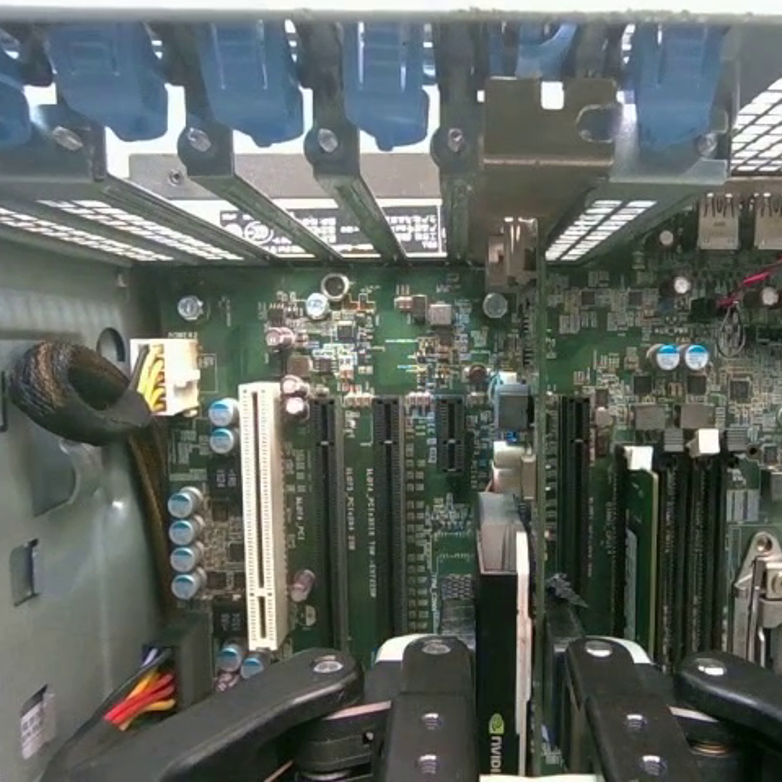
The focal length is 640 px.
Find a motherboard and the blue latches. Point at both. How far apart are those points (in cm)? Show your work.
Motherboard: pixel (398, 326), depth ≈ 21.3 cm
Blue latches: pixel (251, 74), depth ≈ 8.6 cm
Offset in the image plane ≈ 2.1 cm
Depth offset = 21.3 - 8.6 = 12.7 cm
Total distance = √(offset in the image plane² + depth offset²) = √(2.1² + 12.7²) = 12.9 cm
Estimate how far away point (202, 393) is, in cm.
21.2
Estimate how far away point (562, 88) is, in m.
0.095
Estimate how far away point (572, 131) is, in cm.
9.7
